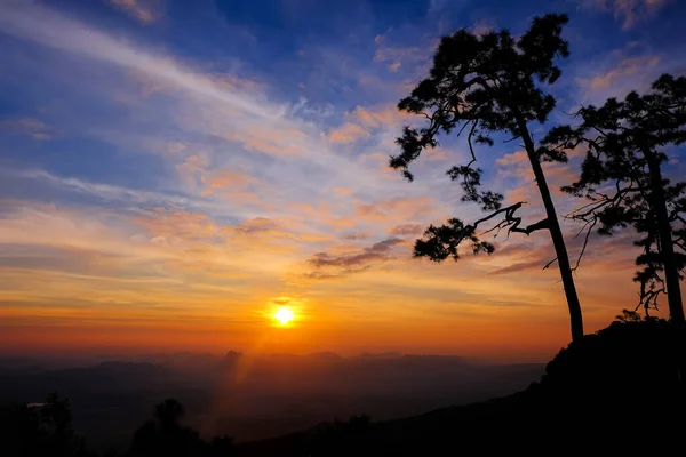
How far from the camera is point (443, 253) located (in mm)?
16859

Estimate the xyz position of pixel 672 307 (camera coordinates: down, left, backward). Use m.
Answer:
(3.47, -14.40, -16.94)

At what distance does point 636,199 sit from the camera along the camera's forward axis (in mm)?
19922

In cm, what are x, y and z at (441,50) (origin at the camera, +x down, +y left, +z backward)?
(-733, -408, -1599)

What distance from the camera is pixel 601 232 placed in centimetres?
1909

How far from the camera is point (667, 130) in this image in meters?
18.1

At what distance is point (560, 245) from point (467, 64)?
8.52m

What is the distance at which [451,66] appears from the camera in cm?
1662

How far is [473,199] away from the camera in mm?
17859

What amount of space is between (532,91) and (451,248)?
301 inches

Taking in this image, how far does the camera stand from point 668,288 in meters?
17.4

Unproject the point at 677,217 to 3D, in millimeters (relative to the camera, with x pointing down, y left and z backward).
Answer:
(-514, -15830, -18359)

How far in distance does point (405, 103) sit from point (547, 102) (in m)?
6.08

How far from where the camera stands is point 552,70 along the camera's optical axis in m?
16.5

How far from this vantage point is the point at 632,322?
48.1 ft
